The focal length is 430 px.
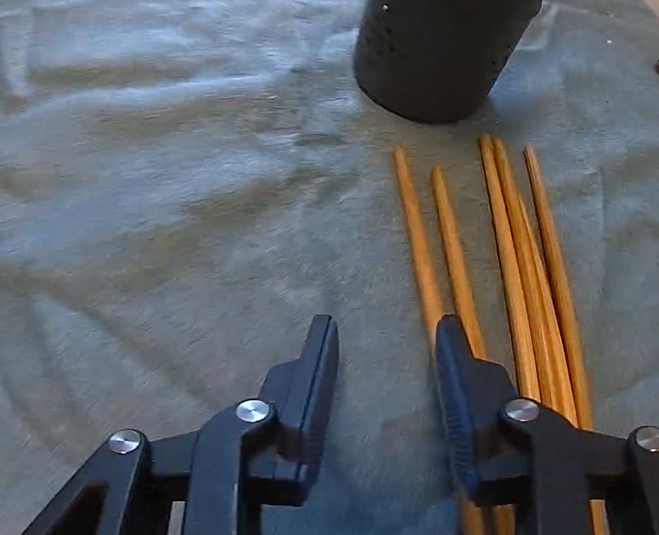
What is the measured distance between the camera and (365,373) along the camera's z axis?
0.15m

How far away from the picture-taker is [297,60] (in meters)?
0.21

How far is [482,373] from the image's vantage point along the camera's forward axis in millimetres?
92

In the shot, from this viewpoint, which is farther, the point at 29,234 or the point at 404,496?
the point at 29,234

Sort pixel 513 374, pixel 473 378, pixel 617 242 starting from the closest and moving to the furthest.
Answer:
pixel 473 378 < pixel 513 374 < pixel 617 242

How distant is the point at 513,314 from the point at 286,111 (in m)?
0.13

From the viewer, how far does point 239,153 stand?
0.18 m

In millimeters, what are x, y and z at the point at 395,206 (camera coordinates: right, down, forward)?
(27, -25, 176)

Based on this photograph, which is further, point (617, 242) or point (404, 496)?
point (617, 242)

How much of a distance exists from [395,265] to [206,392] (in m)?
0.08

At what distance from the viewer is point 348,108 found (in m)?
0.20

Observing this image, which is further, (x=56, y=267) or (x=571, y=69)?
(x=571, y=69)

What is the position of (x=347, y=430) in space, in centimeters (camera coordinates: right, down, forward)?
(0.5, 5.5, 13.8)

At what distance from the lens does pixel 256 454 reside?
2.93 inches

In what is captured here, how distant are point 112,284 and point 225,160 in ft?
0.23

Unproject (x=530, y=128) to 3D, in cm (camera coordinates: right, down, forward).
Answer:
(10.7, -7.4, 20.6)

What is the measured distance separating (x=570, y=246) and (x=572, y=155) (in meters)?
0.06

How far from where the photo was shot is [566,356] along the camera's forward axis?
154 mm

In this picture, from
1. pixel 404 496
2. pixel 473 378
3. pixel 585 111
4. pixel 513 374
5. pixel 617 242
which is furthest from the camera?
pixel 585 111

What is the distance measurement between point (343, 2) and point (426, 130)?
11.5 cm

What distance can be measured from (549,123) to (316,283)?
160mm

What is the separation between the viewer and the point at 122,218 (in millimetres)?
161

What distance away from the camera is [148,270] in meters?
0.15
